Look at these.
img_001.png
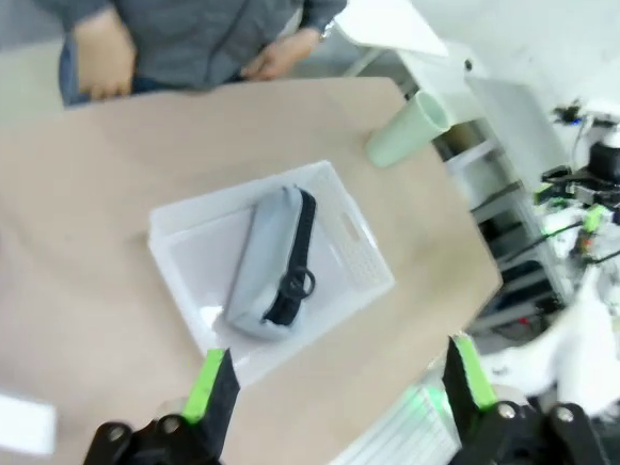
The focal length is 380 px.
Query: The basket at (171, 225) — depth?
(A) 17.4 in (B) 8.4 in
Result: A
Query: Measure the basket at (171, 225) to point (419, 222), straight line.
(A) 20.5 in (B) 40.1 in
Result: A
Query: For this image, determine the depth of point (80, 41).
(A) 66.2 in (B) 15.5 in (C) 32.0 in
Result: B
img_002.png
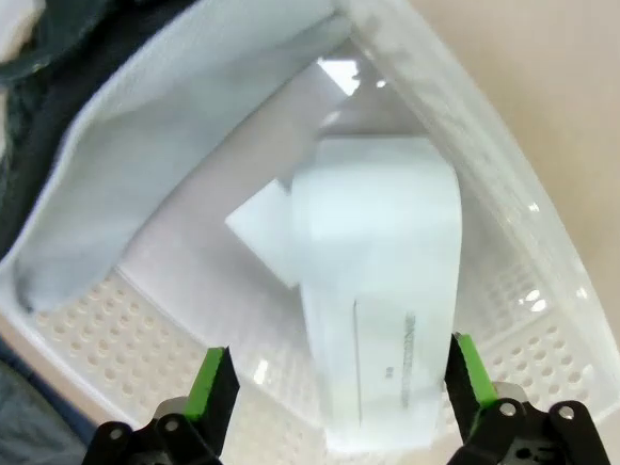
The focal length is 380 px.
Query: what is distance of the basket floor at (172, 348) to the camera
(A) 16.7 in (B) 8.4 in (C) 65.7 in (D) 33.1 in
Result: B
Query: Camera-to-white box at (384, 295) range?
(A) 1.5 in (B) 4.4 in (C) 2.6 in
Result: B
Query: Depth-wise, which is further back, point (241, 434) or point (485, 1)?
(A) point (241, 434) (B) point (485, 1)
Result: A
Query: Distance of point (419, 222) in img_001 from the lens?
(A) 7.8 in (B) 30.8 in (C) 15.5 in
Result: B
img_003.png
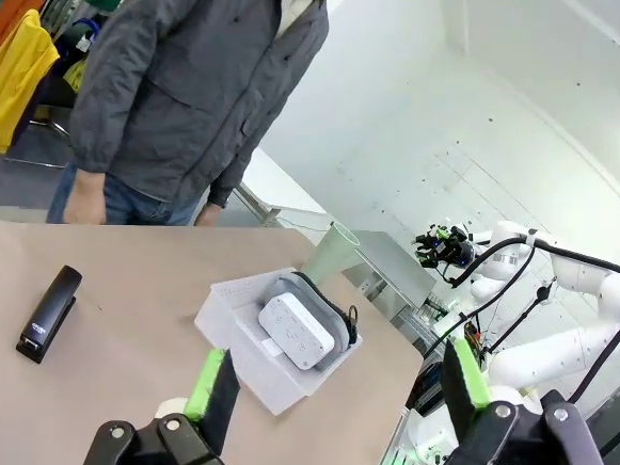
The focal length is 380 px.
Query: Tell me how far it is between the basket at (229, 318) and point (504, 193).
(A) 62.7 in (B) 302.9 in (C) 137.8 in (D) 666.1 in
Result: C
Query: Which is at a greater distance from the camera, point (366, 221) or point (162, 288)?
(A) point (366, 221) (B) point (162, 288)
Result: A
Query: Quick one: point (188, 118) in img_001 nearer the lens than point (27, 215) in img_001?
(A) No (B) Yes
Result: A
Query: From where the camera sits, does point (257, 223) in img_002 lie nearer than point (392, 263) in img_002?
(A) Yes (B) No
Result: B
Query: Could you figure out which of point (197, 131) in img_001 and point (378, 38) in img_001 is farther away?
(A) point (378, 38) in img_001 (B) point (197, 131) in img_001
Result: A
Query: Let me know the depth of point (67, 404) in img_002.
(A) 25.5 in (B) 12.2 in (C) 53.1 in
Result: B
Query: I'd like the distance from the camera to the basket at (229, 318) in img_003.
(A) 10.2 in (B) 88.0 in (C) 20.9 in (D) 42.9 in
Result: C
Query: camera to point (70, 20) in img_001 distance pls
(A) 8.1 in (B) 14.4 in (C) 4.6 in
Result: B
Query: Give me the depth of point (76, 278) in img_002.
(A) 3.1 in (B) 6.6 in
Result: B
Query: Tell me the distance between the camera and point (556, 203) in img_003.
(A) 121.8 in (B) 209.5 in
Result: A
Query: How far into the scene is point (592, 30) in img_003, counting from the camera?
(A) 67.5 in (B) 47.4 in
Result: A
